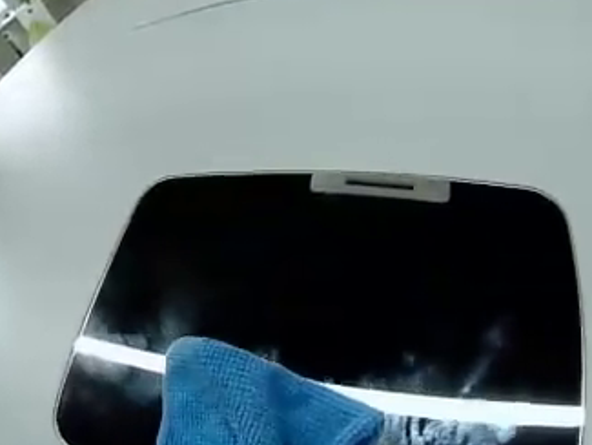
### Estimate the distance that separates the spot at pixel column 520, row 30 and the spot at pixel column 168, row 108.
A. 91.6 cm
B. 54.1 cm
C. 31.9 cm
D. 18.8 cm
C.

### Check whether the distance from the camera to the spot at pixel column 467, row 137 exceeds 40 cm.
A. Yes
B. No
B.

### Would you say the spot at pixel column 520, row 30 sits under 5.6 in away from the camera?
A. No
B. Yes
A.

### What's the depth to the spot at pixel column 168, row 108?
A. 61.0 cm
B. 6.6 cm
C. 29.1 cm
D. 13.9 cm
C.

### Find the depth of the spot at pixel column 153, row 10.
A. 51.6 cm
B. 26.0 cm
A.

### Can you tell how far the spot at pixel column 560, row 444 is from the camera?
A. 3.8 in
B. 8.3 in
A.

